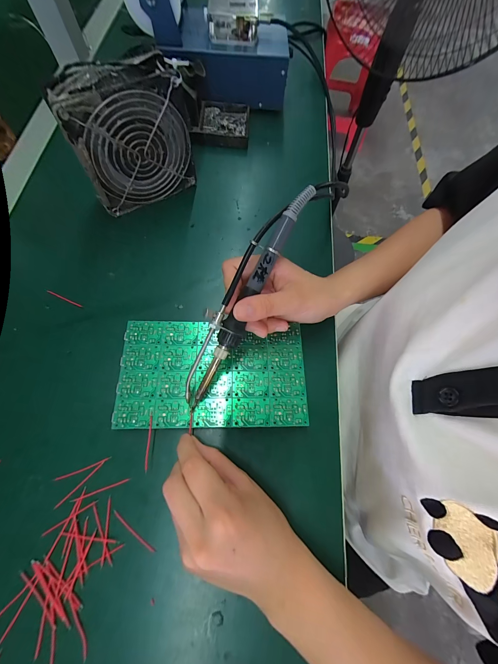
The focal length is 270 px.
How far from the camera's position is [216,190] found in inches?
14.26

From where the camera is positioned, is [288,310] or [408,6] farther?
[408,6]

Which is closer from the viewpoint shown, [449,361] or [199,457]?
[449,361]

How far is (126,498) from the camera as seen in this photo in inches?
8.87

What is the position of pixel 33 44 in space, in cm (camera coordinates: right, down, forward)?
(-33.8, -45.2, 41.9)

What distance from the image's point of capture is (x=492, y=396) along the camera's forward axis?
0.460ft

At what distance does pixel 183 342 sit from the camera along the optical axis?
264 millimetres

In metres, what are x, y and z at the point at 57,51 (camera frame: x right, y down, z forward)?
(-0.306, -0.449, 0.426)

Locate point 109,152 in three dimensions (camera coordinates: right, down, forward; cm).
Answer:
(-14.2, -18.2, 27.0)

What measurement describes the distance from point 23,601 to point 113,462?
10.4 centimetres

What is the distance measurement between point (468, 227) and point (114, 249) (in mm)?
346

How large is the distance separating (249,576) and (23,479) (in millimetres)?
201

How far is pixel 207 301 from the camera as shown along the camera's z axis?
0.299 m

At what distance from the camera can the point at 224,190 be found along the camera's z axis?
1.185 ft

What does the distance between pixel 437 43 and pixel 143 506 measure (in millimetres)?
820

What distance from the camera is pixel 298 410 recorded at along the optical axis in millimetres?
246

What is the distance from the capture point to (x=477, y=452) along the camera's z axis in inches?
5.61

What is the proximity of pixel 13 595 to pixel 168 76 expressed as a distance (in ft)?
1.470

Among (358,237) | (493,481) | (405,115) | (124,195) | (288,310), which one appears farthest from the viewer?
(405,115)

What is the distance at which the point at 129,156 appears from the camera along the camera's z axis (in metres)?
0.281

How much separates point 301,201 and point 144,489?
0.904 feet

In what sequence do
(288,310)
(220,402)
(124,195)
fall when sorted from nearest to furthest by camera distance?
(288,310) < (220,402) < (124,195)

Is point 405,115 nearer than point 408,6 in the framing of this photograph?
No
